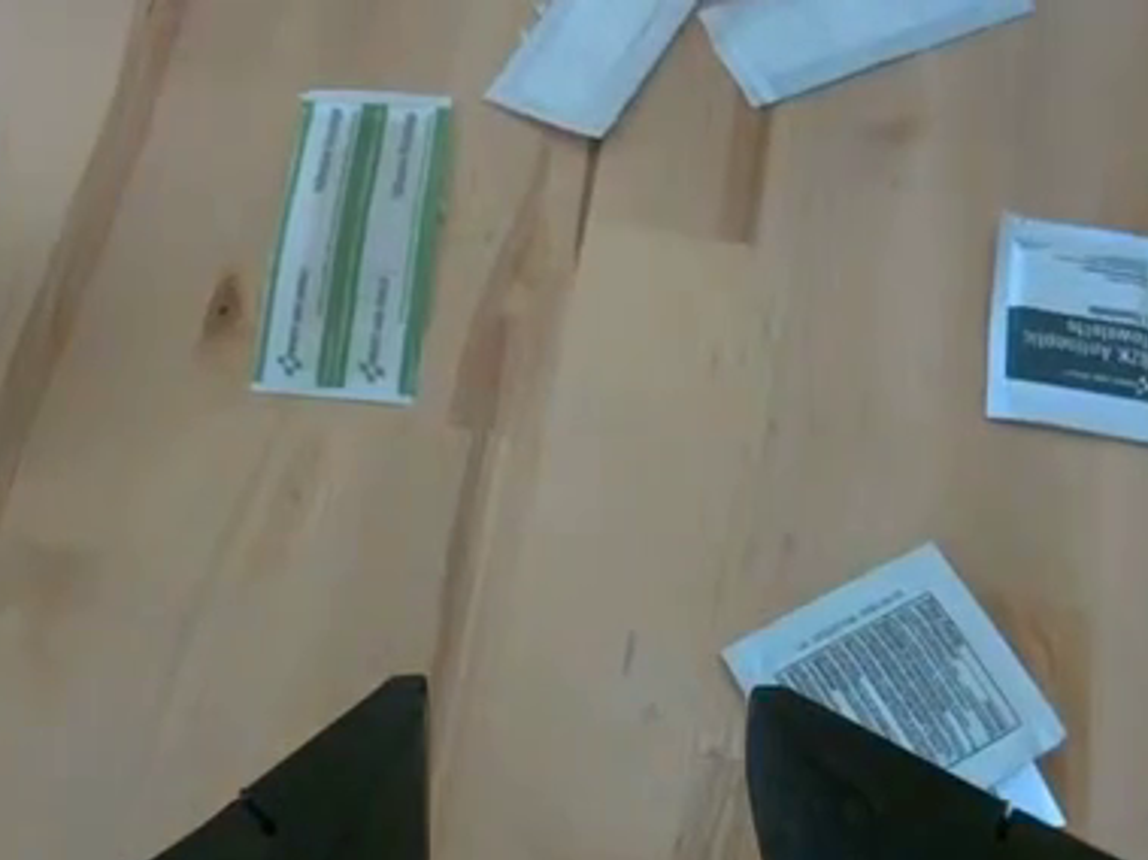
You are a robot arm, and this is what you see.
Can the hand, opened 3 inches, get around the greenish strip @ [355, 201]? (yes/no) yes
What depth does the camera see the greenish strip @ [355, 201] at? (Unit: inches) 9.9 inches
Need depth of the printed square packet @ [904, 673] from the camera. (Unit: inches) 8.4 inches
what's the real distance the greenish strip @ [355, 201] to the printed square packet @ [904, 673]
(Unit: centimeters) 17.5 centimeters
